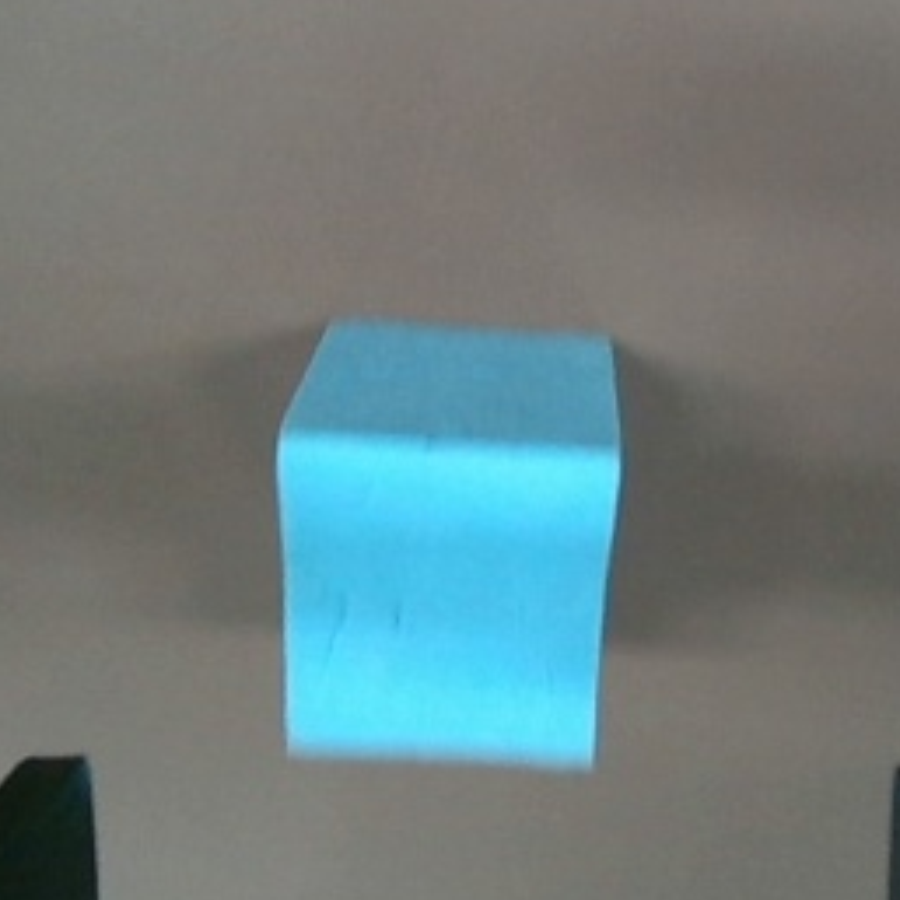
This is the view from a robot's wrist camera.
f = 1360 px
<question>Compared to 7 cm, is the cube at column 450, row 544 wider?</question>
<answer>Nope.</answer>
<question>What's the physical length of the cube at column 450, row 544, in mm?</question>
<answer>Around 83 mm, longest side.</answer>
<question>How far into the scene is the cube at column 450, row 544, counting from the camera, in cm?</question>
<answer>Roughly 23.5 cm from the viewpoint.</answer>
